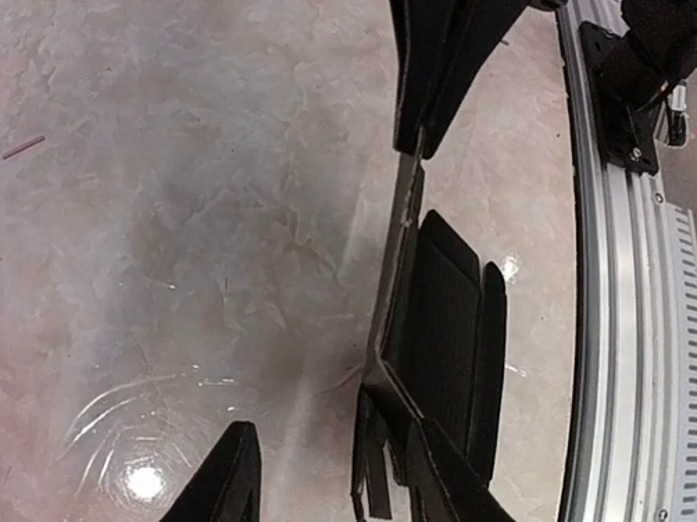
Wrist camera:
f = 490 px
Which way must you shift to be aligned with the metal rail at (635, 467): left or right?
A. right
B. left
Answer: A
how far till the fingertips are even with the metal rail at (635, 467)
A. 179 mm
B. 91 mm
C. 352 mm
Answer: B
